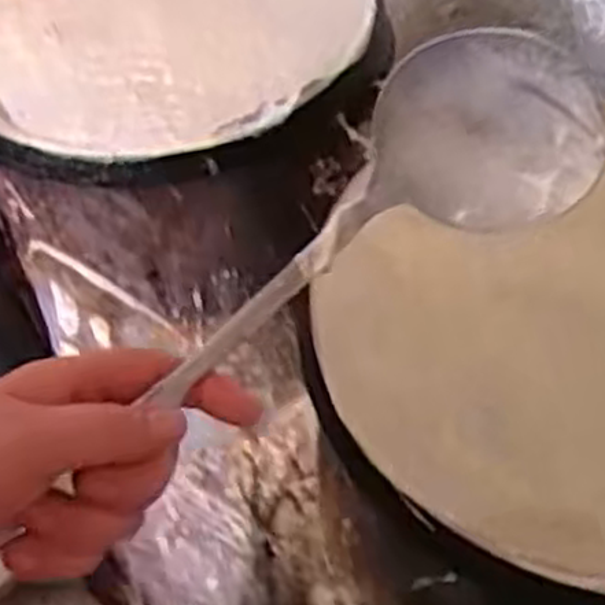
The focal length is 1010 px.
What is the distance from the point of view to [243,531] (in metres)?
1.158

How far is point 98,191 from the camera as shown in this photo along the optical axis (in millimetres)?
784

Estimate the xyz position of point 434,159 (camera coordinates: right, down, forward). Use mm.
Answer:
(58, -63, 441)

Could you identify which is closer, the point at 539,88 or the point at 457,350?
the point at 539,88

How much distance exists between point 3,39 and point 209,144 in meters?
0.212

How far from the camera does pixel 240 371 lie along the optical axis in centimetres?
103.1

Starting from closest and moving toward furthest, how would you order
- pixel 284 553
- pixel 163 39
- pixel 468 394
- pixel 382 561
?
pixel 468 394 → pixel 382 561 → pixel 163 39 → pixel 284 553

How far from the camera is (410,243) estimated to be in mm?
654

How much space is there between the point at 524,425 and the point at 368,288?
0.130m

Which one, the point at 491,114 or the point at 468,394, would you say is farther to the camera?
the point at 468,394

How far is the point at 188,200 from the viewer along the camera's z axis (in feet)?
2.631

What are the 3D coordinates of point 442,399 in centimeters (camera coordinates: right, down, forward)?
(8.3, 5.7, 60.2)

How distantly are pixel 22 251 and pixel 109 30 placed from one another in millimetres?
229

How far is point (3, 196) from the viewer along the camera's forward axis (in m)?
0.864

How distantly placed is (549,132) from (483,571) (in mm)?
269

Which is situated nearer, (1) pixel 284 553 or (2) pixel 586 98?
(2) pixel 586 98

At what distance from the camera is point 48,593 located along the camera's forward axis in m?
1.414

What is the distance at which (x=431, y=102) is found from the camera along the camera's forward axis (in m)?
0.428

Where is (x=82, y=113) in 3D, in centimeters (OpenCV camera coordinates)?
(-16.7, -14.4, 76.0)

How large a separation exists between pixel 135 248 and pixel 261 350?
225 millimetres

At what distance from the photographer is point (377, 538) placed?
69.7 centimetres

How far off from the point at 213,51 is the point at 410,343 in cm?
30.8

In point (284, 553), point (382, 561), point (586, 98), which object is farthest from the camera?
point (284, 553)
